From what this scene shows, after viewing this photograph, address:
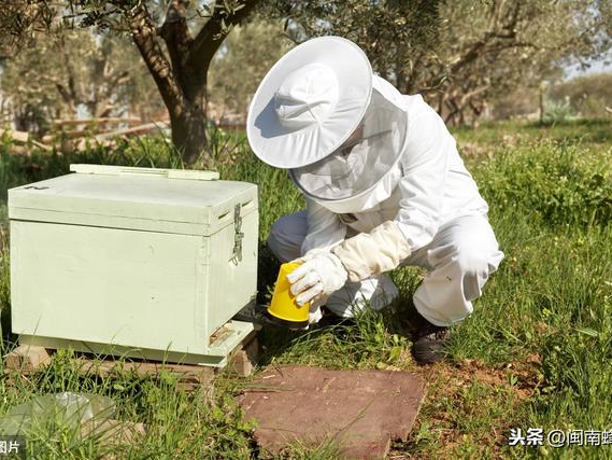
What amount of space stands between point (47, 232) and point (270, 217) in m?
1.65

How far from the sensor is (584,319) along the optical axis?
9.92ft

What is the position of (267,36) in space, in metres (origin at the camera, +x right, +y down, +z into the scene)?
(-1.13, -5.64, 21.97)

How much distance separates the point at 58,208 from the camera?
2287 millimetres

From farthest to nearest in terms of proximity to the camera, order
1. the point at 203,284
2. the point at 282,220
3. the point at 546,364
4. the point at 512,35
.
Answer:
the point at 512,35
the point at 282,220
the point at 546,364
the point at 203,284

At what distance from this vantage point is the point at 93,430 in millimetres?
2074

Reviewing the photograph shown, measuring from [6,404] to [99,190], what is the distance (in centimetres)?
71

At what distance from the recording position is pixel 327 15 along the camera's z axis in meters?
4.30

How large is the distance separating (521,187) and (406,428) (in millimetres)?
2543

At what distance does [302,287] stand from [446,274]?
640 mm

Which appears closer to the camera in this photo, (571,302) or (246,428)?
(246,428)

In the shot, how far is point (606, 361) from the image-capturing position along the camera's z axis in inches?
99.8

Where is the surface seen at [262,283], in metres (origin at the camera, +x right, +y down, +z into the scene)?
(-0.19, 0.24, 3.35)

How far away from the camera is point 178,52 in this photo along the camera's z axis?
4773 mm

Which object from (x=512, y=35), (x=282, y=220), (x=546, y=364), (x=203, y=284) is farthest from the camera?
(x=512, y=35)

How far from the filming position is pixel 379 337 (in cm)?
292

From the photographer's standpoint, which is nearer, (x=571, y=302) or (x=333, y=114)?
(x=333, y=114)

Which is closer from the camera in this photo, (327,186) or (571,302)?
(327,186)

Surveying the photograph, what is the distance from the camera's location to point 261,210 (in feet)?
12.5

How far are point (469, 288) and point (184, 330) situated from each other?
110cm

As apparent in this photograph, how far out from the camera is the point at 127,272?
7.51 feet

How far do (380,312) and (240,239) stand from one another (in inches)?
31.5

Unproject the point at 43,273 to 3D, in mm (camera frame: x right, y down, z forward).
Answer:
(-817, 134, 2347)
